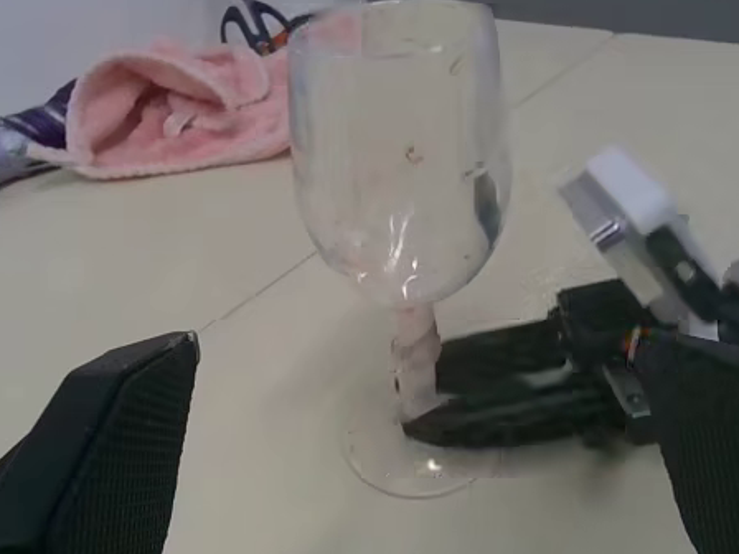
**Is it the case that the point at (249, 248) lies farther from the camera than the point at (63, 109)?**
Nope

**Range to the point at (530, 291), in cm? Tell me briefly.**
34.8 cm or so.

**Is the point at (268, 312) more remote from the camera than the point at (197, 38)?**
Nope

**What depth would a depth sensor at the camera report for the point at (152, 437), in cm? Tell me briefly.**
Estimated at 8.2 cm.

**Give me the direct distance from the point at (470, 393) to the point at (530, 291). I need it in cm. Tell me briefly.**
Estimated: 10.8 cm.

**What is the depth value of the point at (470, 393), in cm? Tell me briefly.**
About 25.9 cm.

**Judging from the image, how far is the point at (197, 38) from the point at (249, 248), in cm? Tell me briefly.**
About 45.0 cm, straight-line.

